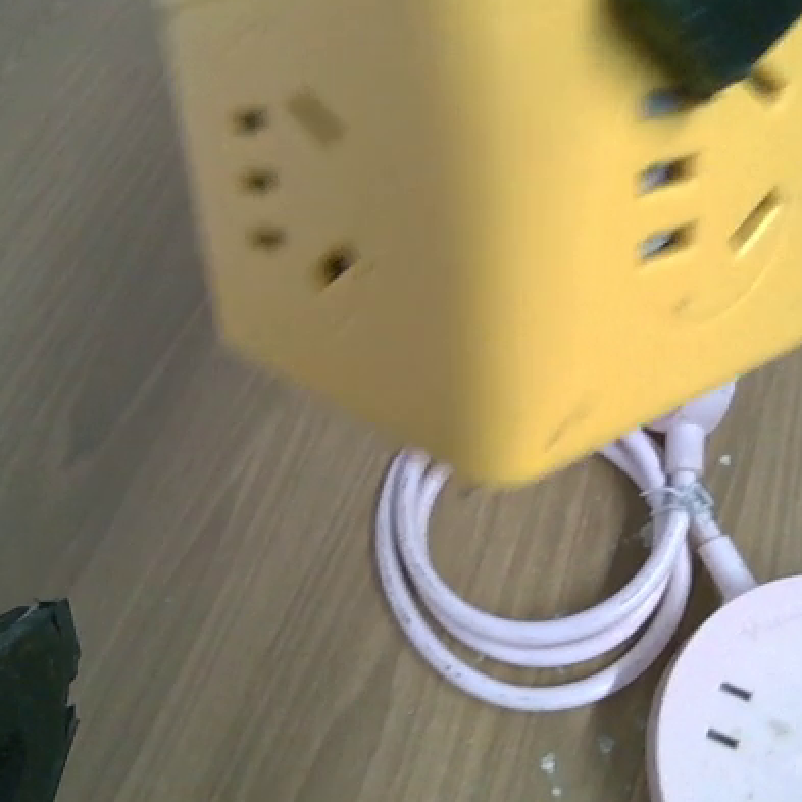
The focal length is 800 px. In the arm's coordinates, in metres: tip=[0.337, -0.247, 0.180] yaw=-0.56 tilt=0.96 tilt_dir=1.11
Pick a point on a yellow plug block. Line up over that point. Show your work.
Yellow plug block: pixel (447, 239)
Spot straight below the gripper: (527, 747)
Error right in the picture ≈ 0.008 m (measured in the arm's xy plane; from this camera angle, the point appears left of the landing spot)
Error up in the picture ≈ 0.024 m
Picture right, in the arm's axes = (cos(yaw), sin(yaw)) = (cos(-0.56), sin(-0.56)) = (0.847, -0.531)
Picture up, in the arm's axes = (-sin(yaw), cos(yaw)) = (0.531, 0.847)
Move = error right × picture right + error up × picture up = 0.008 × (0.847, -0.531) + 0.024 × (0.531, 0.847) = (0.020, 0.016) m
Target = tip + move = (0.337, -0.247) + (0.020, 0.016) = (0.357, -0.231) m
Distance to move = √(0.020² + 0.016²) = 0.026 m
Lined up before moving (within 0.02 m)? 0.026 ≥ 0.02, so no
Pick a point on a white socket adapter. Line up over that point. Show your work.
White socket adapter: pixel (737, 764)
Spot straight below the gripper: (527, 747)
Error right in the picture ≈ 0.056 m
Error up in the picture ≈ -0.006 m
Picture right, in the arm's axes = (cos(yaw), sin(yaw)) = (cos(-0.56), sin(-0.56)) = (0.847, -0.531)
Picture up, in the arm's axes = (-sin(yaw), cos(yaw)) = (0.531, 0.847)
Move = error right × picture right + error up × picture up = 0.056 × (0.847, -0.531) + (-0.006) × (0.531, 0.847) = (0.044, -0.035) m
Target = tip + move = (0.337, -0.247) + (0.044, -0.035) = (0.381, -0.282) m
Distance to move = √(0.044² + (-0.035)²) = 0.056 m
Lined up before moving (within 0.02 m)? 0.056 ≥ 0.02, so no
